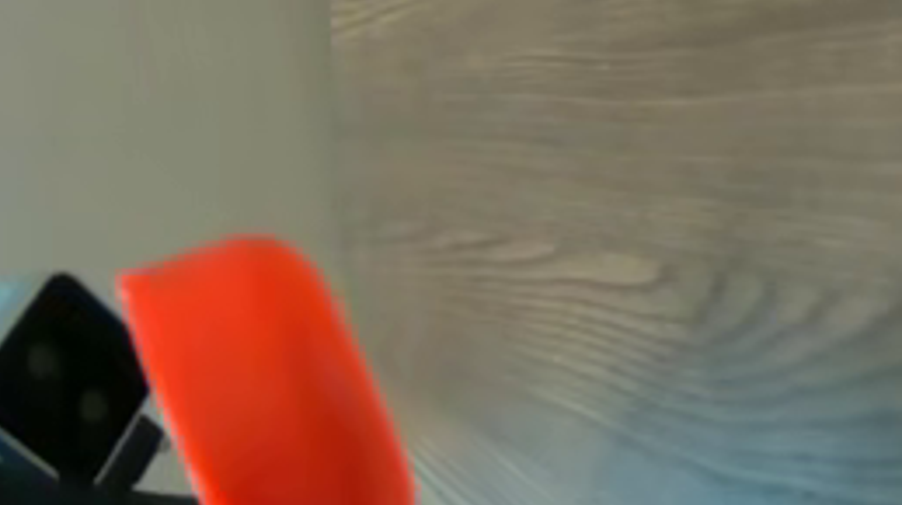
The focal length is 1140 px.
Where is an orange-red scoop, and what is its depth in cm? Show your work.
Position in the image: (249, 350)
Edge pixels: (194, 476), (382, 402)
Size in pixels = sqrt((382 - 194)^2 + (476 - 402)^2) = 202 px
Actual size: about 3.0 cm
Depth = focal length * actual size / size in pixels = 1140 * 3.0 / 202 = 16.9 cm
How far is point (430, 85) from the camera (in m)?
0.660
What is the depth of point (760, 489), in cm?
40.9
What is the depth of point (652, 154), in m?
0.448
